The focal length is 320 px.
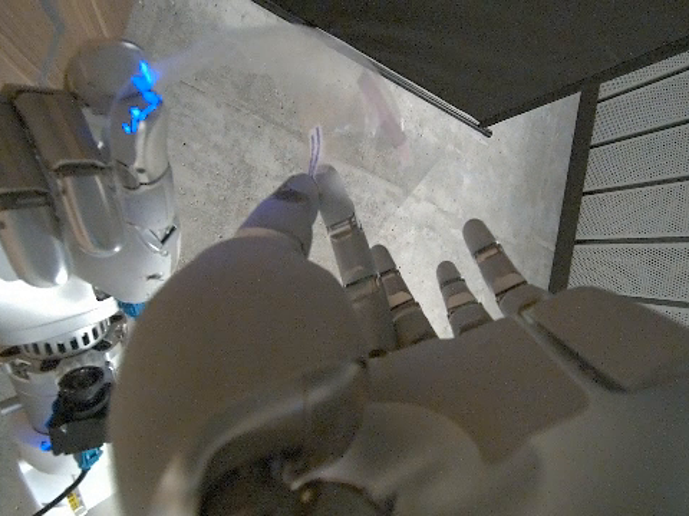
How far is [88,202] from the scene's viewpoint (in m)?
0.123

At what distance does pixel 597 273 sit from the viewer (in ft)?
3.641

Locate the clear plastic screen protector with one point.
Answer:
[336, 109]

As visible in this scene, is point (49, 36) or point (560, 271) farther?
point (560, 271)

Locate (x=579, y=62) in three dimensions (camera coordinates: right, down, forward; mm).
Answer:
(477, -365, 606)

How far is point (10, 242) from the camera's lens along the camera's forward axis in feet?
0.381

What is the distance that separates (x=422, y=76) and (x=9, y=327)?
2.837 feet

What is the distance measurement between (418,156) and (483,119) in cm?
21.3

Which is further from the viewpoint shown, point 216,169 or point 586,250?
point 586,250

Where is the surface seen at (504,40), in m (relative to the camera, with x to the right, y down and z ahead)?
(0.325, -0.402, 0.621)

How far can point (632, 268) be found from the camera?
3.320 feet

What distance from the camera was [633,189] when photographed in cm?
106.9

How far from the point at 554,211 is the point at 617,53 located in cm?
82.5

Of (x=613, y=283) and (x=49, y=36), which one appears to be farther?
(x=613, y=283)

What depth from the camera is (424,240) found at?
1.024 meters

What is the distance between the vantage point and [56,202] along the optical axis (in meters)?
0.123

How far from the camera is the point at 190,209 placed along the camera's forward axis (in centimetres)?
79.7

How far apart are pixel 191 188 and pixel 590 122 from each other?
1.538m
